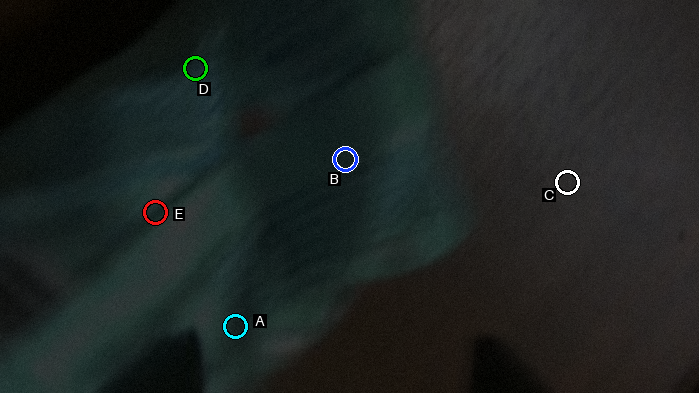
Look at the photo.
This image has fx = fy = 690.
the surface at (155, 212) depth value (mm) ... 121
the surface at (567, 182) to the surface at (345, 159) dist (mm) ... 109
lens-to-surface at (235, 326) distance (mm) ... 135
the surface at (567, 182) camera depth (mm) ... 211
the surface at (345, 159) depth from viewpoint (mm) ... 124
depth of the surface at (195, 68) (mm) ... 115
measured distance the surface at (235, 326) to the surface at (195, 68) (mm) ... 51
